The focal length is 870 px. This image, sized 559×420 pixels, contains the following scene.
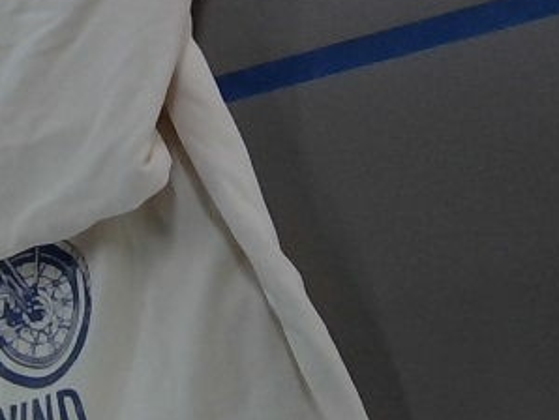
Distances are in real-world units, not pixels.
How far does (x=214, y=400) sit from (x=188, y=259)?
47 millimetres

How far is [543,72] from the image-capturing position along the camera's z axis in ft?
0.932

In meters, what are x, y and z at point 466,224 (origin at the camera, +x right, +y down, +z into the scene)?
(0.059, 0.004, 0.285)

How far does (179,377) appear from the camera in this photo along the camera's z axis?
293 millimetres

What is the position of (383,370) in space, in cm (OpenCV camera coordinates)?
(3.2, 5.1, 28.5)

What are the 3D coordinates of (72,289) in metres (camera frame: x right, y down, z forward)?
(-0.072, 0.028, 0.300)

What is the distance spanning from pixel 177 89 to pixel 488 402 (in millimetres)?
141

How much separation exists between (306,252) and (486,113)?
0.239 ft

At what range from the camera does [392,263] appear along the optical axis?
0.941ft

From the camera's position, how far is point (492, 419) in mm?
281

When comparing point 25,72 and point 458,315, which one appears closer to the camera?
point 458,315

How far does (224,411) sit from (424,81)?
0.127m

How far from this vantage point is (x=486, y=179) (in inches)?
11.21

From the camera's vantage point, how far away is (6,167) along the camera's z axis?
0.960ft

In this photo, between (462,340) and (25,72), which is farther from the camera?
(25,72)

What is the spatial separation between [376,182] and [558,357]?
0.076 meters

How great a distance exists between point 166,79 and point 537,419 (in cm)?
15.8

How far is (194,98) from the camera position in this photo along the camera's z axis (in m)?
0.291

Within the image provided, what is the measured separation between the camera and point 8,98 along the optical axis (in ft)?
0.989

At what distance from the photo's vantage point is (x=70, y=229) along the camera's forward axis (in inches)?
11.21
